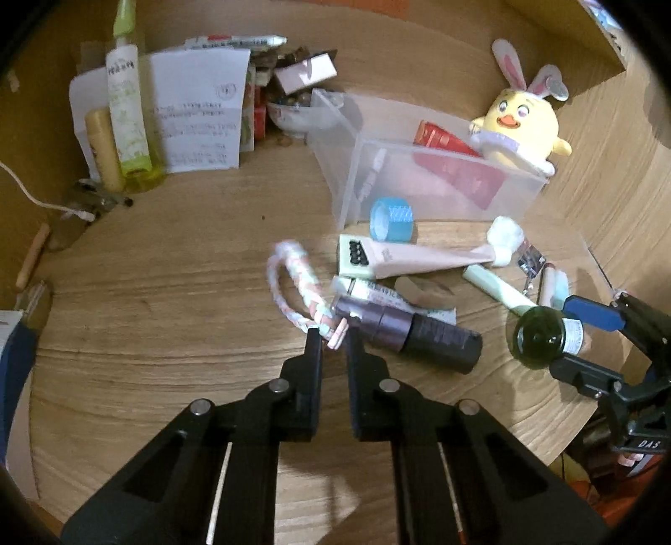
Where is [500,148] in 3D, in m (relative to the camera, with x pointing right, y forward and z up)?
(0.270, 0.325, 0.202)

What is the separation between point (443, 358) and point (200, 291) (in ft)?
0.495

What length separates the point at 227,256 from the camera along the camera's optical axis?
17.3cm

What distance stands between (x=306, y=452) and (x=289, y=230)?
155mm

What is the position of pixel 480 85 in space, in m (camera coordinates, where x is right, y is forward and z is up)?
(0.279, 0.342, 0.361)

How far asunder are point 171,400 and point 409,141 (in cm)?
37.9

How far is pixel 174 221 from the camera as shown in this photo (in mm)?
188

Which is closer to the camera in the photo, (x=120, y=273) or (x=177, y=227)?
(x=120, y=273)

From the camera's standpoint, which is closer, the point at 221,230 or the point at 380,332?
the point at 380,332

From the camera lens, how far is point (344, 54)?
0.288 m

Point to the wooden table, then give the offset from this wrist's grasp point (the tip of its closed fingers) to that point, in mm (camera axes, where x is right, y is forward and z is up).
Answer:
(168, 315), offset (-105, 6, 8)

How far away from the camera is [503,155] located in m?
0.330

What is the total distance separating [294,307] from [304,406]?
0.086 m

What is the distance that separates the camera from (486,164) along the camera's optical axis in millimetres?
185

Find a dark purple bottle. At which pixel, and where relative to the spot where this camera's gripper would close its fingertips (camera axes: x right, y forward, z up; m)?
(413, 336), offset (0.040, -0.004, 0.002)

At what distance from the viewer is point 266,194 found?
22.6cm

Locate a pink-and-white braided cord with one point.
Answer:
(300, 275)

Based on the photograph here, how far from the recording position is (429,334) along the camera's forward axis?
12.5 centimetres

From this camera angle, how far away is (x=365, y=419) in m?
0.067

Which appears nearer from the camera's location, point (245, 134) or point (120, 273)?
point (120, 273)
